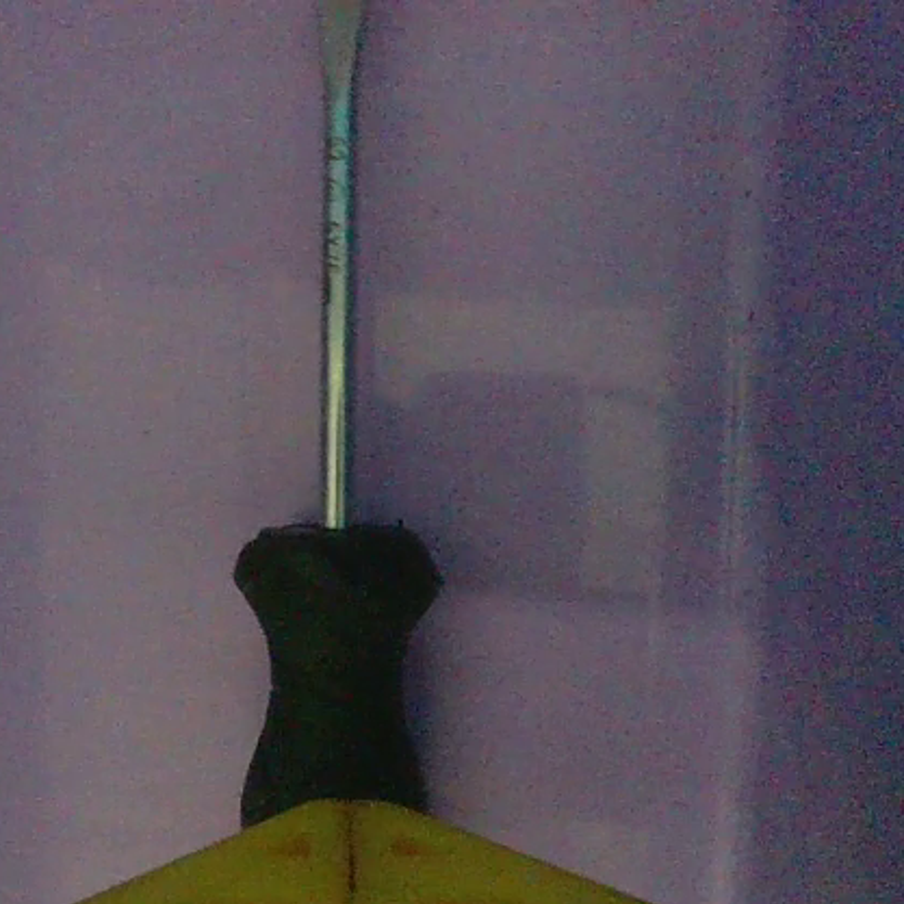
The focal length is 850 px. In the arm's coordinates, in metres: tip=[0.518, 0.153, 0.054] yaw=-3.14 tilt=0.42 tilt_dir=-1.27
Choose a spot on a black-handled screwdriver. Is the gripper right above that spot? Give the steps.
Black-handled screwdriver: pixel (337, 651)
Spot straight below the gripper: (379, 749)
Offset right in the picture ≈ -0.003 m
Offset up in the picture ≈ 0.019 m
Picture right, in the arm's axes = (cos(yaw), sin(yaw)) = (cos(-3.14), sin(-3.14)) = (-1.000, -0.002)
Picture up, in the arm's axes = (-sin(yaw), cos(yaw)) = (0.002, -1.000)
Move = offset right × picture right + offset up × picture up = -0.003 × (-1.000, -0.002) + 0.019 × (0.002, -1.000) = (0.003, -0.019) m
Target = tip + move = (0.518, 0.153) + (0.003, -0.019) = (0.521, 0.134) m
Distance to move = √(0.003² + (-0.019)²) = 0.019 m
Lined up (within 0.02 m)? 0.019 < 0.02, so yes
